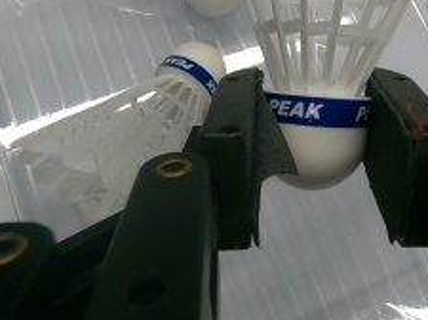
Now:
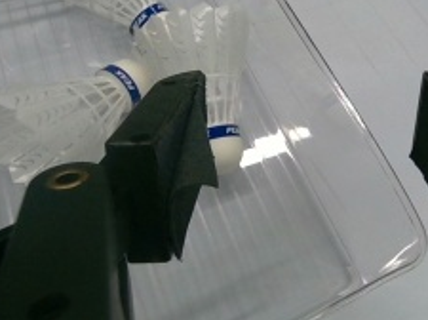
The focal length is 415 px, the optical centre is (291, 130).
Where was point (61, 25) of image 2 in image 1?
out of view
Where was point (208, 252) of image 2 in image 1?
[280, 278]
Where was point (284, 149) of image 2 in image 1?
hidden
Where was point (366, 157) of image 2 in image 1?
out of view
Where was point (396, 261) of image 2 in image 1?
out of view
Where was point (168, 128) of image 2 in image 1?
on the gripper
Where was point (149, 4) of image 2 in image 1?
out of view
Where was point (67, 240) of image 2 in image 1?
on the gripper
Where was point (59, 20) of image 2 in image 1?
out of view
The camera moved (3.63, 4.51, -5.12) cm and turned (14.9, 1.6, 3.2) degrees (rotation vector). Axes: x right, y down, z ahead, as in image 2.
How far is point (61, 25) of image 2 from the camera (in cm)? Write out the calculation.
Match in image 1: out of view, so can't triangulate
Depth ~ 25.5 cm
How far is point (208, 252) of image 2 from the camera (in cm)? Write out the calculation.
Match in image 1: (280, 278)
Lens distortion: small
With the camera's turn undone = (280, 278) rotated by (-14.9, -1.6, -3.2) degrees = (279, 417)
Shift in y = 417 - 252 = 165 px
Pixels from centre = 417 - 130 = 287 px
Depth = (focal length * move down - pixels from centre * move ahead) / shift = (415 * 4.51 - 287 * (-5.12)) / 165 = (1871.65 - (-1469.44)) / 165 = 3341.09 / 165 = 20.2 cm
